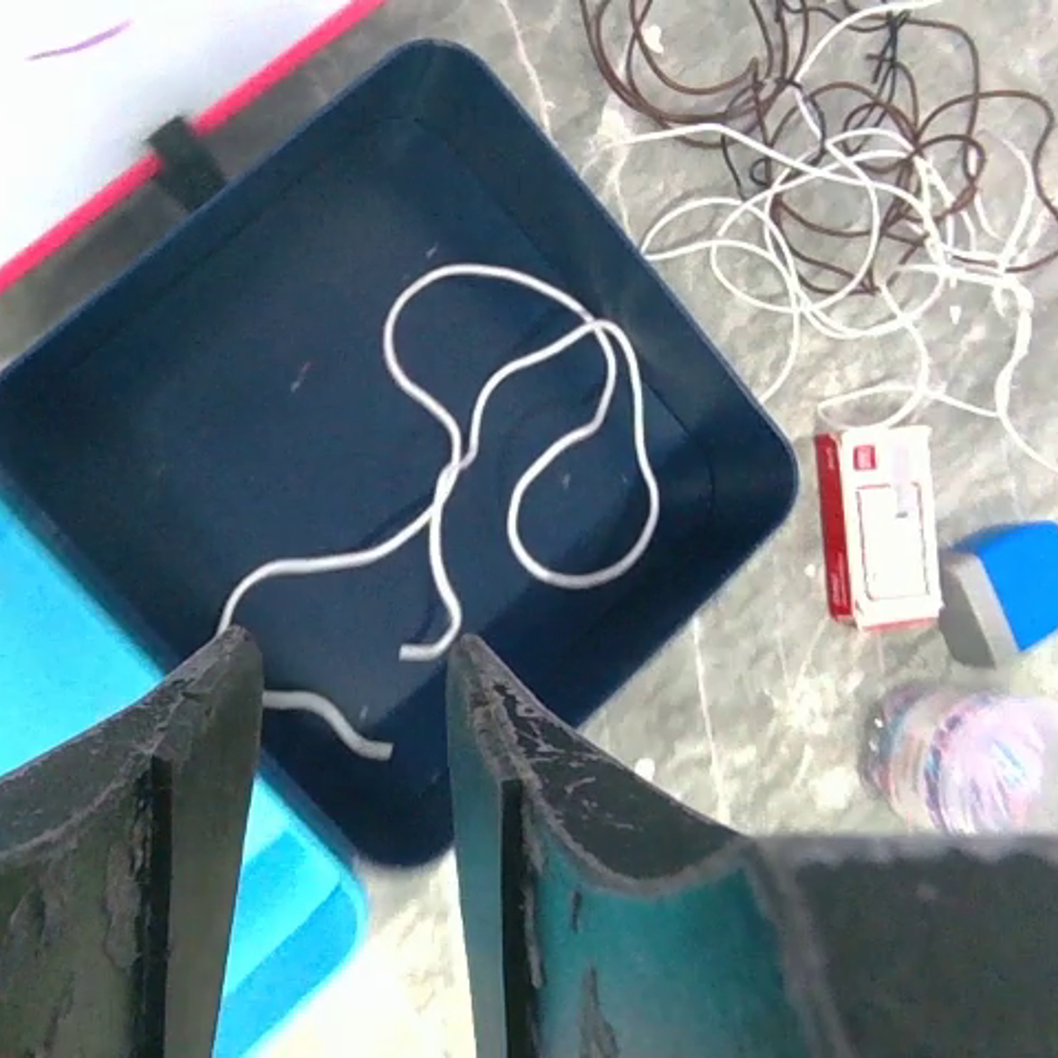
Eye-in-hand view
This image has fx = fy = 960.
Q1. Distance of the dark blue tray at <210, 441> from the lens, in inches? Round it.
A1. Maybe 12 in.

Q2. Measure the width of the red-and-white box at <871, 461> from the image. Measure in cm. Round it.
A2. I'd say 4 cm.

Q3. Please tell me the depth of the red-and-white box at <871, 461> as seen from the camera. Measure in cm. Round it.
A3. It's about 34 cm away.

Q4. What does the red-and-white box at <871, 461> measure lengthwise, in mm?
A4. Looks like 71 mm.

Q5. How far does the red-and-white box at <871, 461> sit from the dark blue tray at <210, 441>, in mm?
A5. Around 237 mm, point to point.

